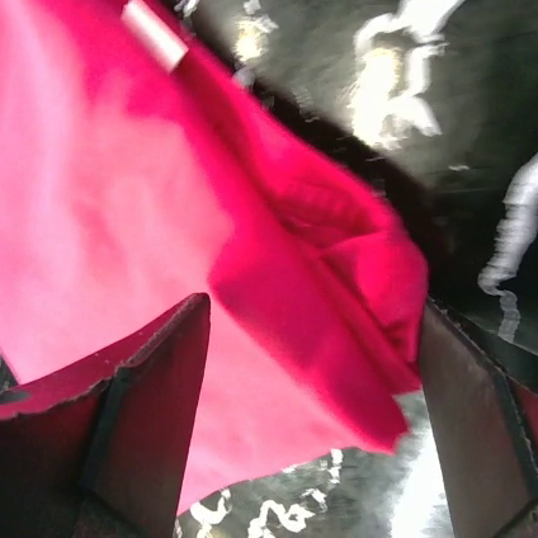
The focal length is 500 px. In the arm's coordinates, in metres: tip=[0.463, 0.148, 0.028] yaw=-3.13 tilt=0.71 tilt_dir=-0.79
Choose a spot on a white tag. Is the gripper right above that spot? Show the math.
White tag: pixel (146, 24)
Where the gripper would land: (310, 303)
Offset right in the image ≈ -0.061 m
Offset up in the image ≈ 0.079 m
Image right, in the arm's axes = (cos(yaw), sin(yaw)) = (cos(-3.13), sin(-3.13)) = (-1.000, -0.012)
Image up, in the arm's axes = (-sin(yaw), cos(yaw)) = (0.012, -1.000)
Move = offset right × image right + offset up × image up = -0.061 × (-1.000, -0.012) + 0.079 × (0.012, -1.000) = (0.062, -0.078) m
Goal = tip + move = (0.463, 0.148) + (0.062, -0.078) = (0.525, 0.070) m
Length of the move = √(0.062² + (-0.078)²) = 0.100 m
Lined up (within 0.02 m)? 0.100 ≥ 0.02, so no
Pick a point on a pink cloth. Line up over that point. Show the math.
Pink cloth: pixel (103, 188)
Where the gripper would land: (310, 303)
Offset right in the image ≈ -0.072 m
Offset up in the image ≈ 0.029 m
Image right, in the arm's axes = (cos(yaw), sin(yaw)) = (cos(-3.13), sin(-3.13)) = (-1.000, -0.012)
Image up, in the arm's axes = (-sin(yaw), cos(yaw)) = (0.012, -1.000)
Move = offset right × image right + offset up × image up = -0.072 × (-1.000, -0.012) + 0.029 × (0.012, -1.000) = (0.072, -0.028) m
Goal = tip + move = (0.463, 0.148) + (0.072, -0.028) = (0.535, 0.120) m
Length of the move = √(0.072² + (-0.028)²) = 0.077 m
Already lined up (within 0.02 m)? 0.077 ≥ 0.02, so no
